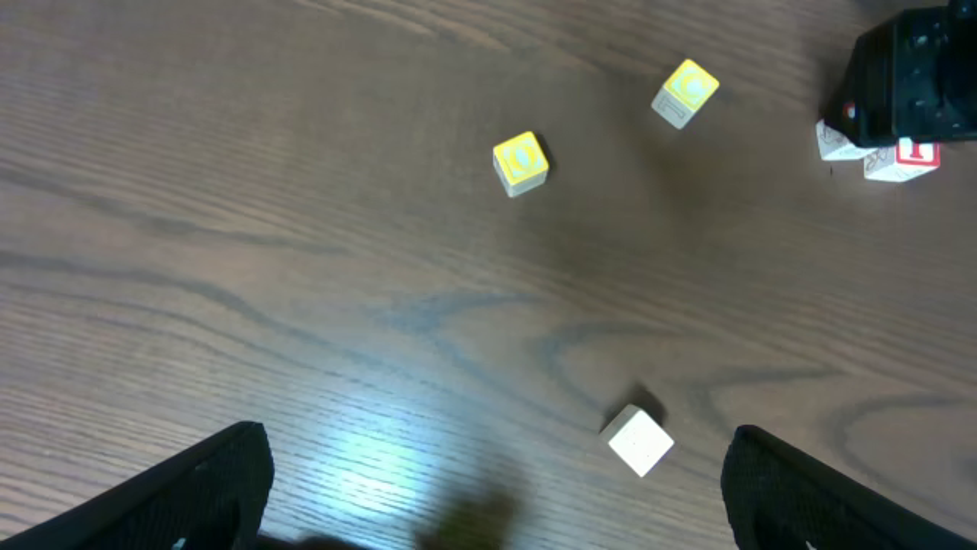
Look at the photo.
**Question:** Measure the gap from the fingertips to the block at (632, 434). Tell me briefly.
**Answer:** The block at (632, 434) lies roughly 24.2 centimetres from the fingertips.

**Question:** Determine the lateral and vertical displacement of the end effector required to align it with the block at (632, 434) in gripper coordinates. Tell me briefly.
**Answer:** It's 8.8 centimetres to the right and 15.4 centimetres down.

